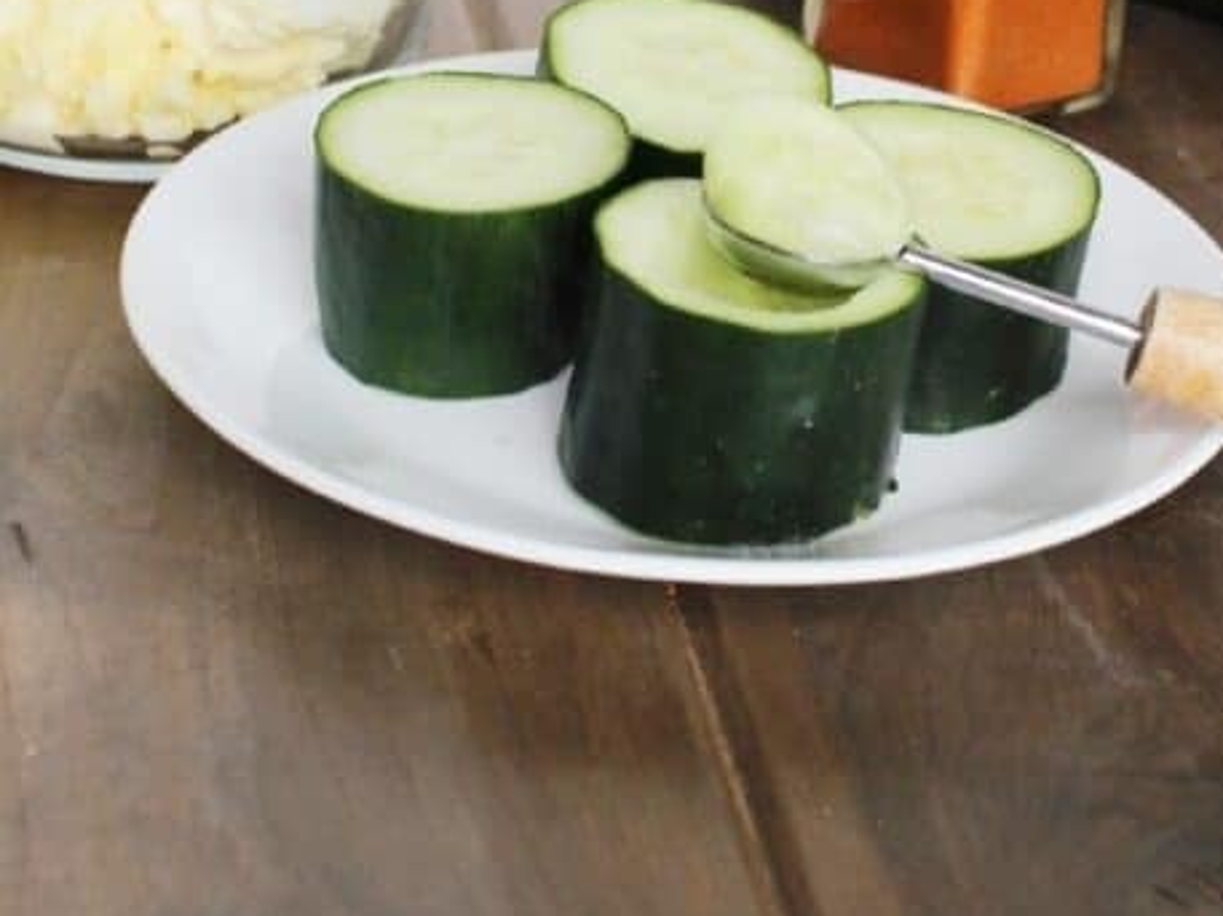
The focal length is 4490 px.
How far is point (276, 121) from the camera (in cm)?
74.5
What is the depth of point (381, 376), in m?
0.686
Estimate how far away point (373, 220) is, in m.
0.678
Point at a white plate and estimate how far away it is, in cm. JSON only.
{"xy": [509, 456], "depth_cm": 67.3}
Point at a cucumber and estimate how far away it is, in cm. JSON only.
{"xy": [729, 387], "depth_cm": 64.5}
